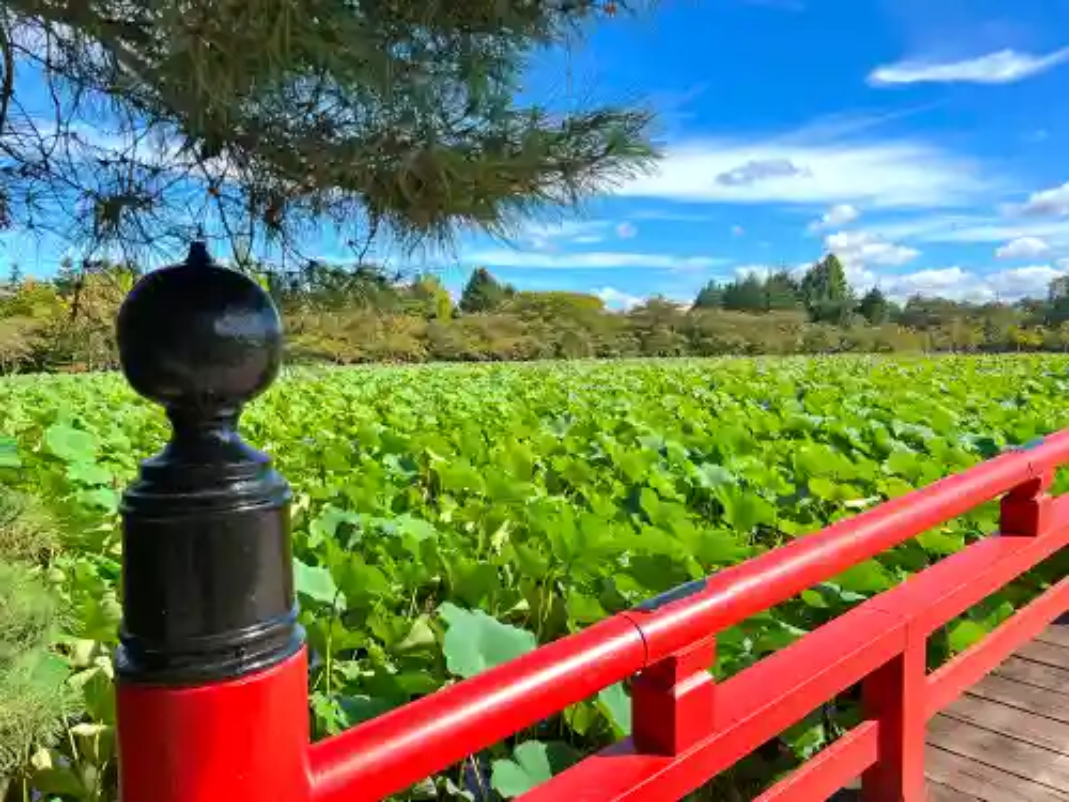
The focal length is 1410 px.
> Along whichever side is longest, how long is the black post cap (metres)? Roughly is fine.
0.4 meters
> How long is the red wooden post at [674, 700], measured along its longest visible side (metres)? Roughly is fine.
0.2 meters
